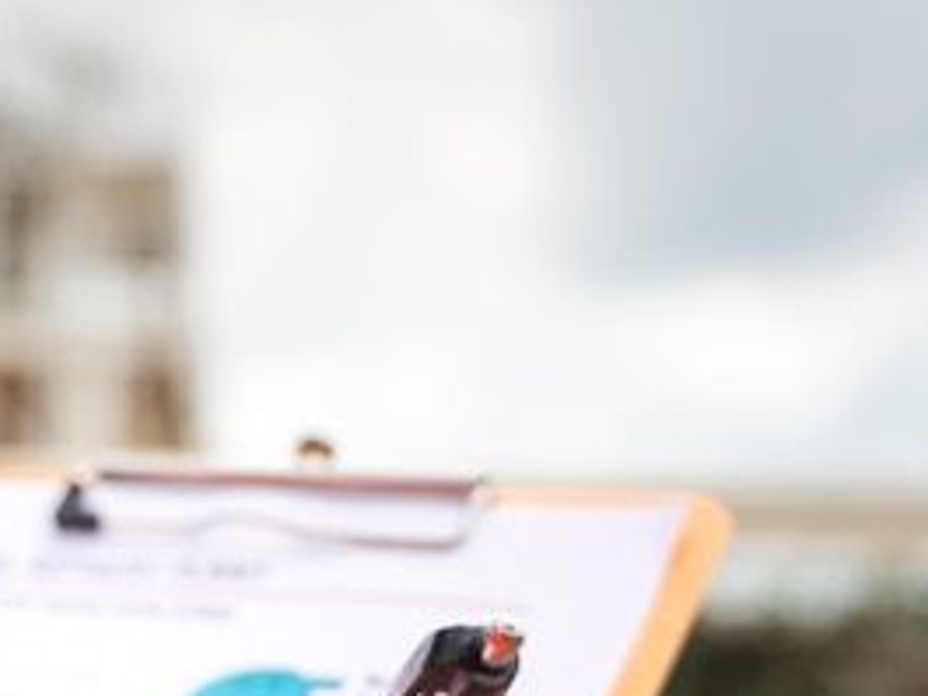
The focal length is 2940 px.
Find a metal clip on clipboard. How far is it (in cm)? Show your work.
Position in the image: (274, 505)
Edges: (61, 501), (481, 508)
Size in the image = √((481 − 61)² + (508 − 501)²) = 420 px
Physical size ≈ 11.0 cm
Distance from the camera = focal length × physical size / size in the image = 2940 × 11.0 / 420 = 77.0 cm
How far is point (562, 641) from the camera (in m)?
0.698
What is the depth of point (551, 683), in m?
0.687
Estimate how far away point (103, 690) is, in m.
0.744
